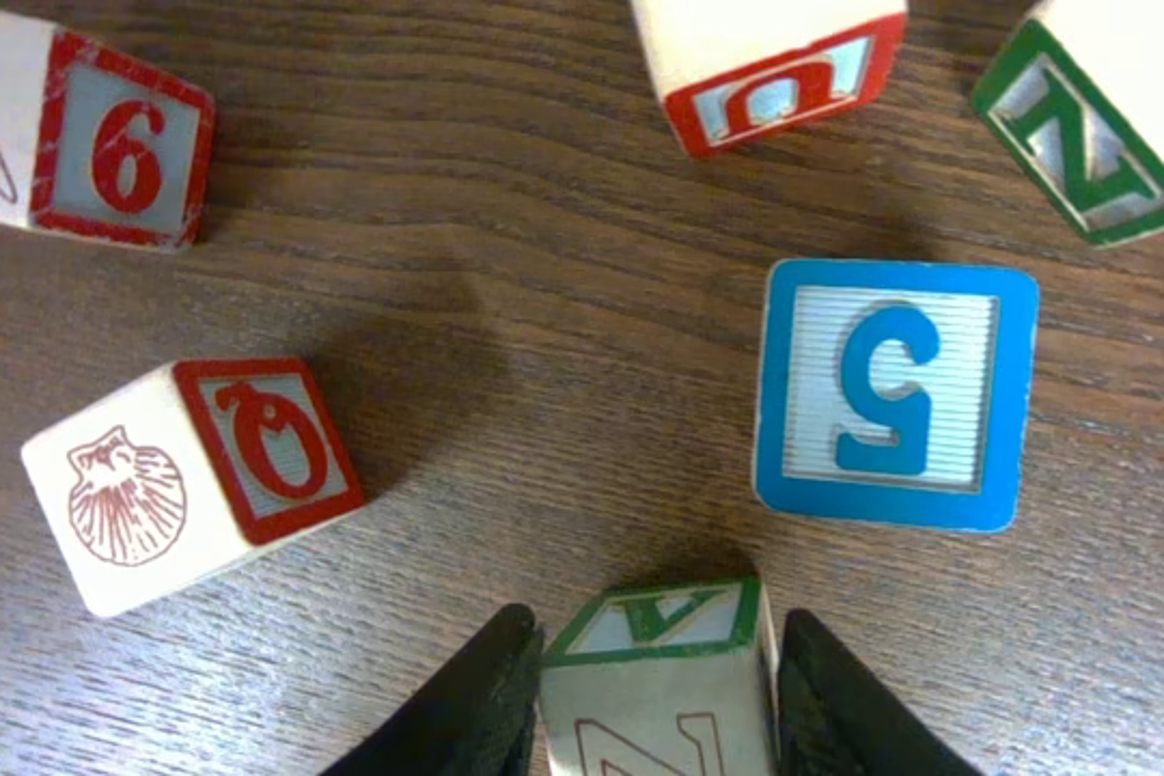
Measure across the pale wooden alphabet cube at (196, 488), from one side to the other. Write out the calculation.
Actual span ≈ 3.0 cm
Opposite edges: (147, 375), (231, 566)
Apparent span = √((231 − 147)² + (566 − 375)²) = 209 px
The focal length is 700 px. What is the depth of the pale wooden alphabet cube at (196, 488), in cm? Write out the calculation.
Depth = focal length × actual span ÷ apparent span = 700 × 3.0 ÷ 209 = 10.0 cm
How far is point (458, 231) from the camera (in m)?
0.122
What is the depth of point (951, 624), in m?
0.111
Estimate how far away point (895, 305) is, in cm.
8.0
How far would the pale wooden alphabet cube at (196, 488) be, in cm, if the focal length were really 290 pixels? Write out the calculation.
Depth = focal length × actual span ÷ apparent span = 290 × 3.0 ÷ 209 = 4.2 cm
